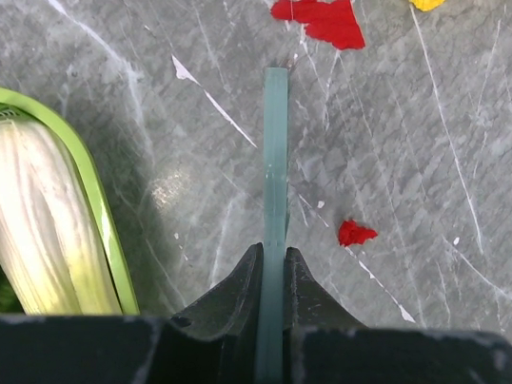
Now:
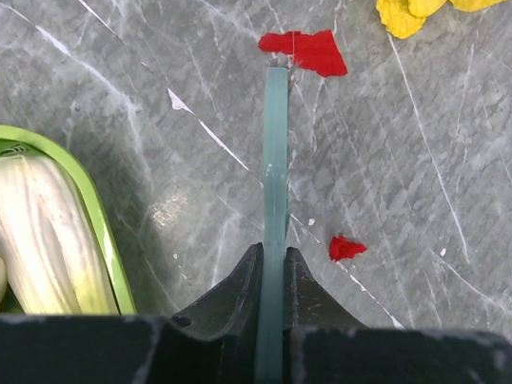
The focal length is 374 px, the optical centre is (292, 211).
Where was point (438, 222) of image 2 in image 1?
[452, 210]
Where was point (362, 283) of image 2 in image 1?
[370, 270]
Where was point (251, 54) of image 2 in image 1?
[263, 21]
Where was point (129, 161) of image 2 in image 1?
[130, 132]
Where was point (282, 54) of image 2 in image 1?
[296, 23]
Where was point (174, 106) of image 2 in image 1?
[179, 76]
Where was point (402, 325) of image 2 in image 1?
[409, 316]
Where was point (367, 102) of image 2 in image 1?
[385, 78]
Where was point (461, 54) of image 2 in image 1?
[486, 30]
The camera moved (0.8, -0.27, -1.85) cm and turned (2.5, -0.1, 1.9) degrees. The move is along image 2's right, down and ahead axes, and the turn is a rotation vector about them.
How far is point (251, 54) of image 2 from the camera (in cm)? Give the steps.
Same point in image 1: (263, 21)
Lens distortion: small
With the camera's turn undone = (263, 21) rotated by (-2.5, 0.1, -1.9) degrees = (258, 42)
Parallax in y = 42 − 54 = -12 px
Pixels from centre = 42 − 211 = -169 px
Depth = (focal length × move down − pixels from centre × move ahead) / parallax = (374 × (-0.27) − (-169) × (-1.85)) / (-12) = (-100.98 − 312.65) / (-12) = -413.63 / (-12) = 34.5 cm
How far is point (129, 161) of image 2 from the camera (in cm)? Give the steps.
Same point in image 1: (130, 132)
Lens distortion: small
With the camera's turn undone = (130, 132) rotated by (-2.5, 0.1, -1.9) degrees = (130, 154)
Parallax in y = 154 − 161 = -7 px, too small to triangulate
Estimated depth ≈ 32.3 cm
